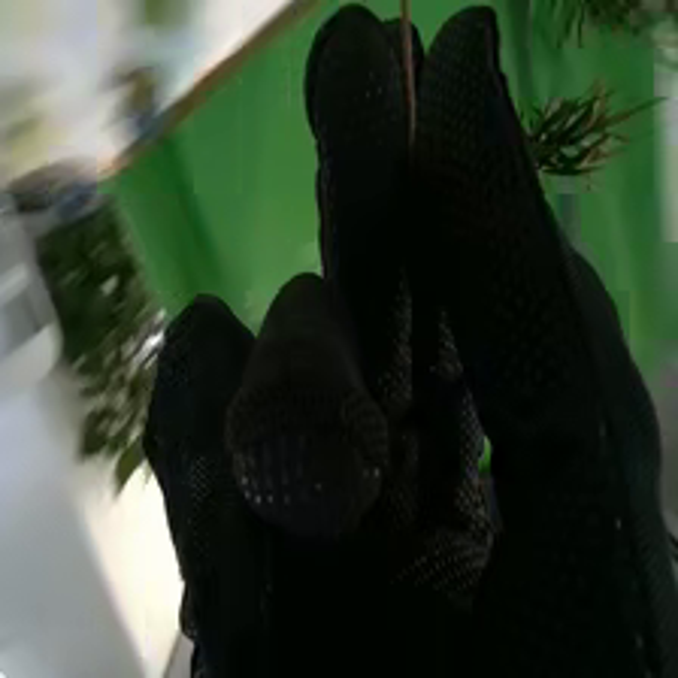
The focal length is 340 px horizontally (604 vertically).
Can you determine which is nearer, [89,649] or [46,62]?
[46,62]

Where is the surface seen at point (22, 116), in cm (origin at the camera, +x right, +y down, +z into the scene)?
(-21.5, -8.3, 22.9)

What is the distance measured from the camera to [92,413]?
101.31 inches

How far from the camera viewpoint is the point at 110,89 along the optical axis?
0.904 feet

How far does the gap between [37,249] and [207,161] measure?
73.32 inches

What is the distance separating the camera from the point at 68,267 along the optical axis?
2.362 metres

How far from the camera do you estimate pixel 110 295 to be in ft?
8.265

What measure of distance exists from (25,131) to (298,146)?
42.56 inches

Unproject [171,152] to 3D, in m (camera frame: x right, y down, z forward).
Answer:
(-0.668, -0.404, 1.326)

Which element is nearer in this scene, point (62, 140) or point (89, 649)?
point (62, 140)

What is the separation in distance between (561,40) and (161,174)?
1.483 metres

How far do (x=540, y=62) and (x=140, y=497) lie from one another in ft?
10.608

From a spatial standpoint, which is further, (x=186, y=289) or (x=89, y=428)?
(x=89, y=428)

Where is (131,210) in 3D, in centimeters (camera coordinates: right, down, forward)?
(-81.0, -27.4, 130.6)

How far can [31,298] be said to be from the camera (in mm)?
2137

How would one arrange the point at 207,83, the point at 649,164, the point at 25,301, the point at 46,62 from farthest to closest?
1. the point at 25,301
2. the point at 649,164
3. the point at 207,83
4. the point at 46,62

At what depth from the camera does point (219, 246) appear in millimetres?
1376

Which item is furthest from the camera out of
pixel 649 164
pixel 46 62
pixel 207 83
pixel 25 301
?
pixel 25 301

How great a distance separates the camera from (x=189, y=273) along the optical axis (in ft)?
4.554

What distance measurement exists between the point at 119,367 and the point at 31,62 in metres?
2.937

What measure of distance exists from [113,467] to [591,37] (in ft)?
10.607

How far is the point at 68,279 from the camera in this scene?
2360mm

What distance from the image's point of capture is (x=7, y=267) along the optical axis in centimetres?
202.5
